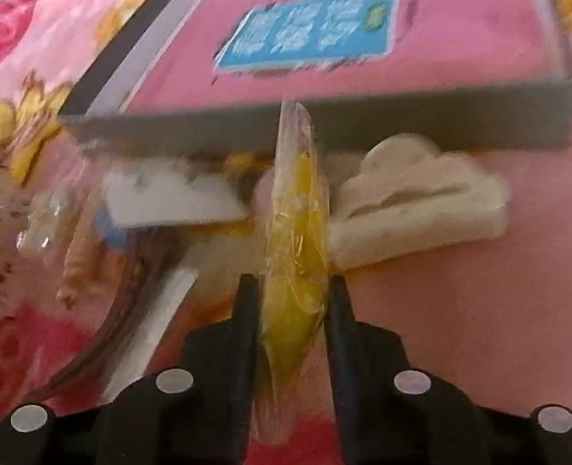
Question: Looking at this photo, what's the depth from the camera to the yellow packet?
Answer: 12.4 centimetres

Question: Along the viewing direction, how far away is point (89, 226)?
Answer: 25.1 centimetres

